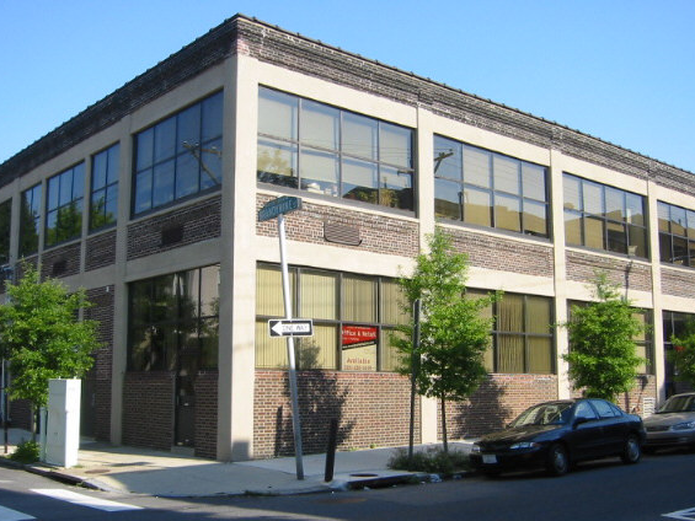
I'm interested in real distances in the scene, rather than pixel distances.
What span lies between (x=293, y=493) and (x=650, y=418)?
10335mm

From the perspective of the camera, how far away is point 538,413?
15338 millimetres

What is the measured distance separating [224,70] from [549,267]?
11197mm

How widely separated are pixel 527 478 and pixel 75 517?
25.8 ft

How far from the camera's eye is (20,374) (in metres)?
16.6

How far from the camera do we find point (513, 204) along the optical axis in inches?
875

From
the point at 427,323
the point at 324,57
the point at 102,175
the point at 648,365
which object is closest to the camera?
the point at 427,323

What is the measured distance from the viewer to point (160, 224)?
1852 centimetres

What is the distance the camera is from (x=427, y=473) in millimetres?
13879

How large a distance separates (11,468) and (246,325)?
5.77 m

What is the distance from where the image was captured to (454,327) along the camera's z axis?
1525cm

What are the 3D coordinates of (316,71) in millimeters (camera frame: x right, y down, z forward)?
(-710, -4356, 17977)

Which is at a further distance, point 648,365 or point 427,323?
point 648,365

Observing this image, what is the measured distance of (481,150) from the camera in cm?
2160

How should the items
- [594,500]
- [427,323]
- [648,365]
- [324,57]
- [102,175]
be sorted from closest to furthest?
[594,500] < [427,323] < [324,57] < [102,175] < [648,365]

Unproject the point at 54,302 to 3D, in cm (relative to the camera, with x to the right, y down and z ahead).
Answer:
(-648, 94, 1717)

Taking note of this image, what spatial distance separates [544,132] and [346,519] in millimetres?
16436

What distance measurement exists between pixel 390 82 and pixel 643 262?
12001 mm

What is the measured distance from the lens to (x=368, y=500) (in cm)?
1147

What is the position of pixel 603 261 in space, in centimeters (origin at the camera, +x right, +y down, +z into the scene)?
(802, 2, 2454)

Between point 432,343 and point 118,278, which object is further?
point 118,278

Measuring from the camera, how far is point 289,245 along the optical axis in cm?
1686

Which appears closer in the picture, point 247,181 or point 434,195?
point 247,181
